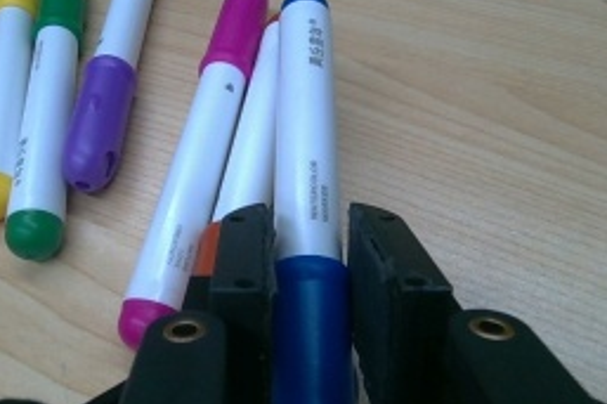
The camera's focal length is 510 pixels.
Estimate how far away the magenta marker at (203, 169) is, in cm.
13.3
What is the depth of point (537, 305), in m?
0.123
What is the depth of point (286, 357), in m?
0.082
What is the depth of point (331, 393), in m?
0.079
